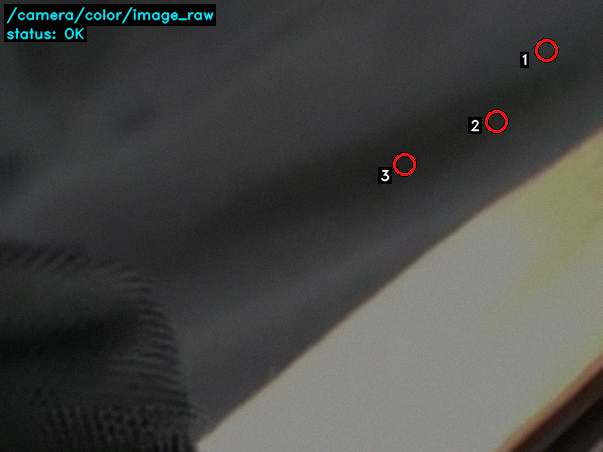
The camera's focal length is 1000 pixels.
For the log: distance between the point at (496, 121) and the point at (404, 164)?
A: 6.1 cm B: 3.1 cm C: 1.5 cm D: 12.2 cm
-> B
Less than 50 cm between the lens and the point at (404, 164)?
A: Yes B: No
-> A
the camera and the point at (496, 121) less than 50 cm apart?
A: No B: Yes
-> B
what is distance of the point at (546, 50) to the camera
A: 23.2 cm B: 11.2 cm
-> A
